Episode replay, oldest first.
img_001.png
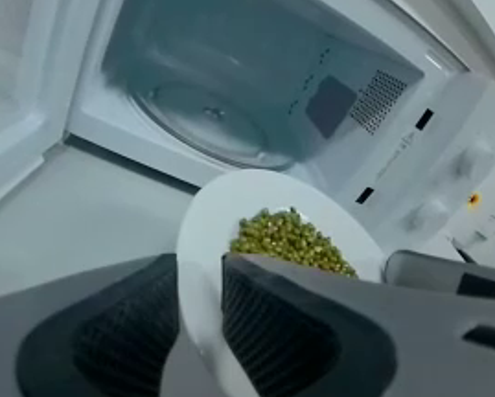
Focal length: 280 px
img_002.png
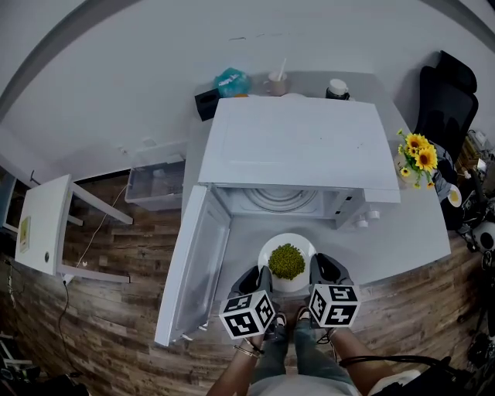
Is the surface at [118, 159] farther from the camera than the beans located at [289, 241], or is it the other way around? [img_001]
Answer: The more distant is the surface at [118, 159].
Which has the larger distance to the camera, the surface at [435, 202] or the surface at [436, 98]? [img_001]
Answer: My answer is the surface at [435, 202].
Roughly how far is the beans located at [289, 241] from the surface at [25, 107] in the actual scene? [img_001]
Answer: That's roughly 0.198 m.
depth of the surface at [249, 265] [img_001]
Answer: Close to 0.114 m.
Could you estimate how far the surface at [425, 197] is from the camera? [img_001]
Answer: Roughly 0.284 m from the viewpoint.
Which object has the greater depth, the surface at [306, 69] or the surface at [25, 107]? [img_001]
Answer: The surface at [306, 69] is farther.
